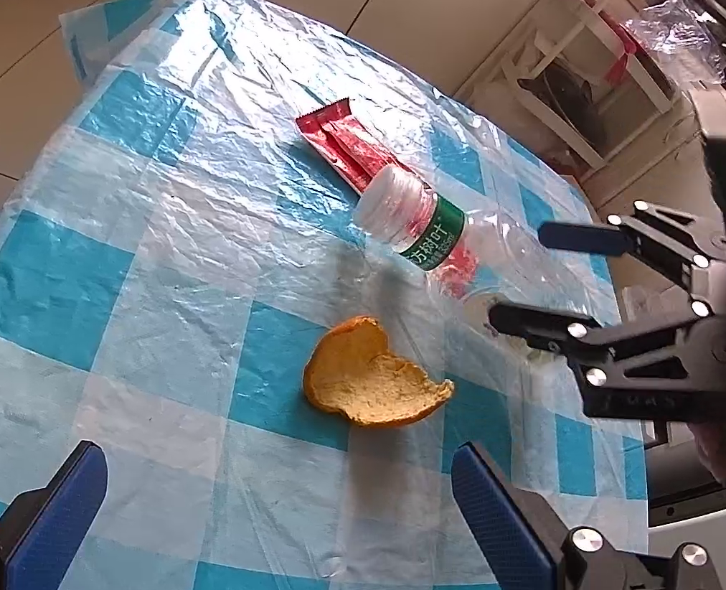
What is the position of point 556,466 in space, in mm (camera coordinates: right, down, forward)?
(134, 109, 261)

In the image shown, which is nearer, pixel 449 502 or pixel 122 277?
pixel 122 277

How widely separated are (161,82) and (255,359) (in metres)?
0.173

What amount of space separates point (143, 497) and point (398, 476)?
0.114 metres

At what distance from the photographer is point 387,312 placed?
0.235m

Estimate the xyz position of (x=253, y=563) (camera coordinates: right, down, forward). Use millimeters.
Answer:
(-37, 100, 139)

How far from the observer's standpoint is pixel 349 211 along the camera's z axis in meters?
0.254

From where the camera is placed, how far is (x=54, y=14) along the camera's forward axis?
732mm

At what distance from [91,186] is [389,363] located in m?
0.161

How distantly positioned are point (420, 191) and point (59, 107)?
0.795 meters

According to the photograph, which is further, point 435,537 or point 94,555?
point 435,537

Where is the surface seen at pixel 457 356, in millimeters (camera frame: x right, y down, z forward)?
(55, 34, 250)

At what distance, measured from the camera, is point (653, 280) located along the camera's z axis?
34.26 inches

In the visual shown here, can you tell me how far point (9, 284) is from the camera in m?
0.130

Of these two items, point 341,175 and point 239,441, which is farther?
point 341,175

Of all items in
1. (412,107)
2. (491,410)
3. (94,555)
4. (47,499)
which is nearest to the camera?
(47,499)

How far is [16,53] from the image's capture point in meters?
0.635

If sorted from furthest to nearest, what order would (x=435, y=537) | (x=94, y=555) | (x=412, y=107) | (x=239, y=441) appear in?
1. (x=412, y=107)
2. (x=435, y=537)
3. (x=239, y=441)
4. (x=94, y=555)

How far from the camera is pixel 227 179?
215 millimetres

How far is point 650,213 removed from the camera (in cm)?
21.1

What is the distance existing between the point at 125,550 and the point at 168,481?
0.031m

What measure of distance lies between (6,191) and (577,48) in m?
1.354

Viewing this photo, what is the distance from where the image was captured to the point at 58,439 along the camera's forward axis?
0.391ft
